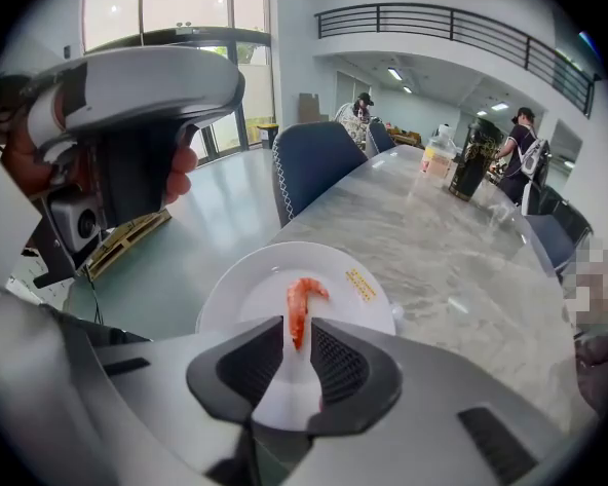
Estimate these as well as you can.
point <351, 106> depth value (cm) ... 190
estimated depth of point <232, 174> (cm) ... 228
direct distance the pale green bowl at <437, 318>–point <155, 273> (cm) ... No pale green bowl in view.
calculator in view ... No.
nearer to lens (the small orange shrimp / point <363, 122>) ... small orange shrimp
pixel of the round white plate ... <240, 306>
